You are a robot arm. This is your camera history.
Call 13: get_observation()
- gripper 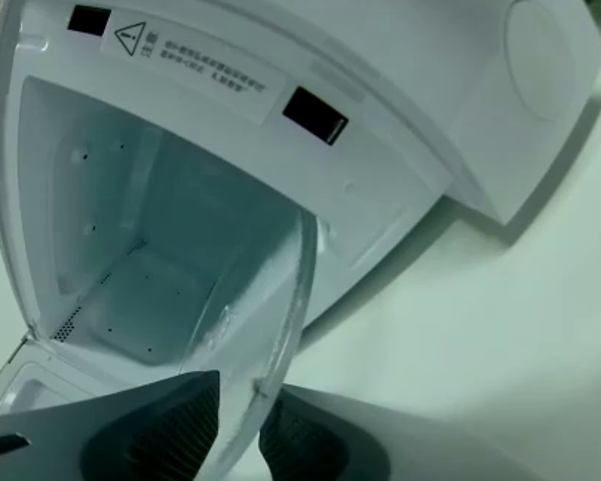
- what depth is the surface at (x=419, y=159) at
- 7.9 centimeters.
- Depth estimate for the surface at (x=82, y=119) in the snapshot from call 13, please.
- 10.9 centimeters.
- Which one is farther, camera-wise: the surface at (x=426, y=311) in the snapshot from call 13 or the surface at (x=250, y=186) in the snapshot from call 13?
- The surface at (x=250, y=186) in the snapshot from call 13.
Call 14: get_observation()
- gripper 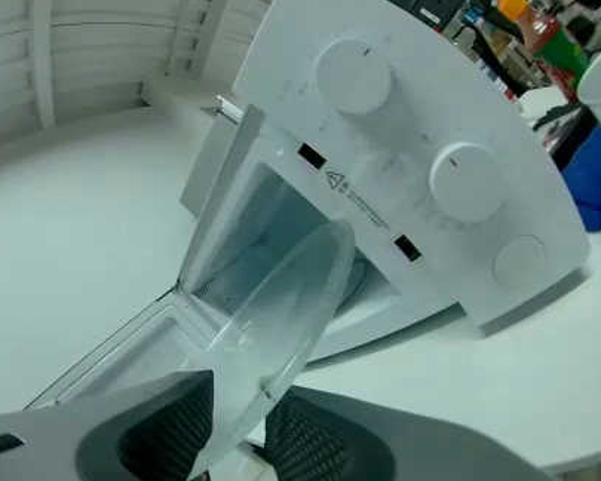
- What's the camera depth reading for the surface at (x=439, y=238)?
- 14.4 centimeters.
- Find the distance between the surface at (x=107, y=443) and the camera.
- 3.0 centimeters.
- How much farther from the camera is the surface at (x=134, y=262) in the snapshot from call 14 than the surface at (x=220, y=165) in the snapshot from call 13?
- 50.7 centimeters.
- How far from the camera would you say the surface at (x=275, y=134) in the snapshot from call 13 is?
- 8.2 centimeters.
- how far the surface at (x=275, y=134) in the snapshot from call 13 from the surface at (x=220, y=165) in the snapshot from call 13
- 27.4 centimeters.
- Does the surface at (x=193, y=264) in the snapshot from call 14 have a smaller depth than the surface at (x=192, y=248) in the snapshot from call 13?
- Yes.
